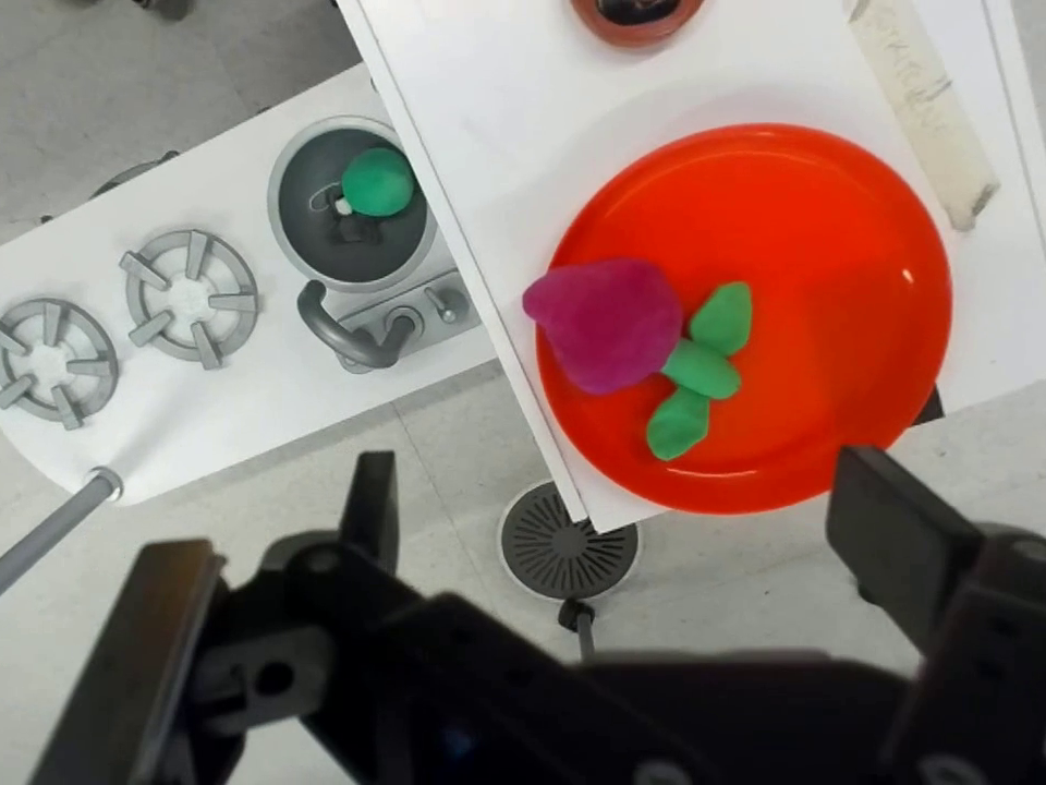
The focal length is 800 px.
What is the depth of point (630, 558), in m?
1.322
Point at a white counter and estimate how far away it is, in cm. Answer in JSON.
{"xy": [277, 382], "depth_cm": 82.6}
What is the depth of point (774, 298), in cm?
37.8
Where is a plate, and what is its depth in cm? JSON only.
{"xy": [823, 229], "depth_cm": 36.4}
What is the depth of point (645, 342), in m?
0.353
